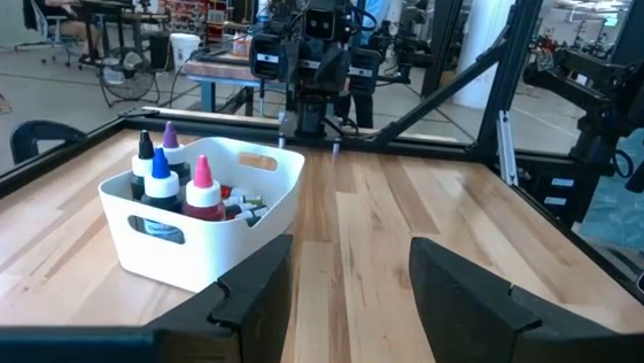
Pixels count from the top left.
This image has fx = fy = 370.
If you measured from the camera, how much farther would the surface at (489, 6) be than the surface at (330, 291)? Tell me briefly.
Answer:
Around 120.8 inches deeper.
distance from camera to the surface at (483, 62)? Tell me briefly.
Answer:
About 28.3 inches from the camera.
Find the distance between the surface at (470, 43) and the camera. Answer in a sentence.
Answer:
The depth is 141.0 inches.
